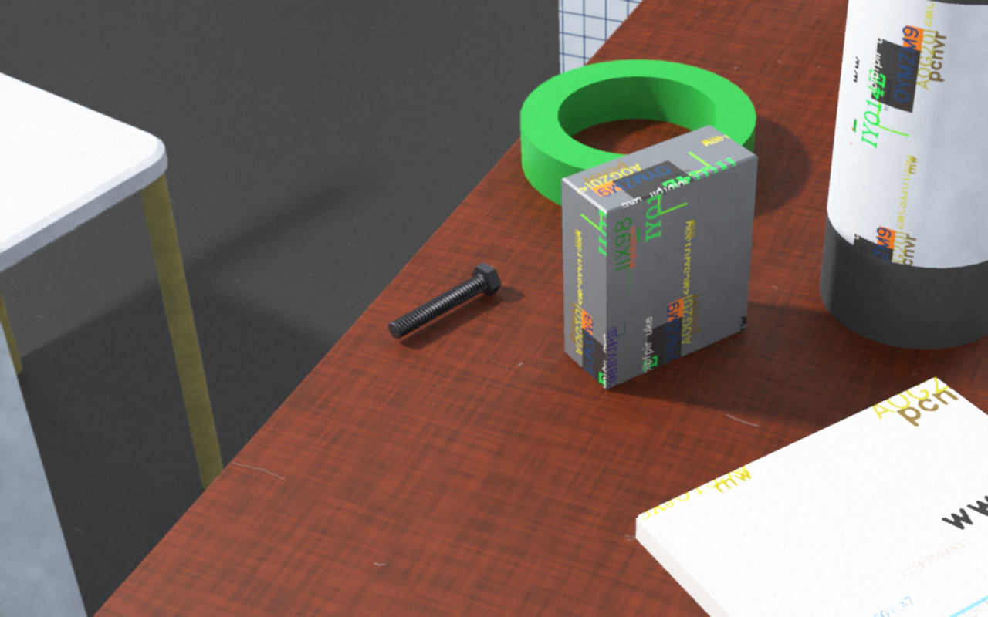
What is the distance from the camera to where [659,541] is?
520mm

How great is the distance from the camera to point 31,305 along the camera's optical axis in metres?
2.131

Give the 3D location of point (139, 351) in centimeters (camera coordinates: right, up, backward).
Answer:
(-47.2, -5.7, -203.6)

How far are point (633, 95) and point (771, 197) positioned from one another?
0.323ft

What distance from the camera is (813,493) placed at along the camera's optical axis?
21.04 inches

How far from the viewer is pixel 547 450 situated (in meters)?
0.574

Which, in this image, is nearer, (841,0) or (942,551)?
(942,551)

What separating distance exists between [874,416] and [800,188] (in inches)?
6.92

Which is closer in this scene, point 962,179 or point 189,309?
point 962,179

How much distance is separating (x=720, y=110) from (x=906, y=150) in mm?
172

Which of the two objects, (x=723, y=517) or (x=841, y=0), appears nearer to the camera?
(x=723, y=517)

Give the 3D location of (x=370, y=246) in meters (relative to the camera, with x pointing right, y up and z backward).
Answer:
(-0.179, 0.090, -2.214)

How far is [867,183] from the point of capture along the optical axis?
58.4 cm

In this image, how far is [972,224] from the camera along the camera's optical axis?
1.898ft

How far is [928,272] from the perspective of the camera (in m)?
0.591

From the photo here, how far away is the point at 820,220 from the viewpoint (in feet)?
2.268

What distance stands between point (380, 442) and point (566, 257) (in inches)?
3.96
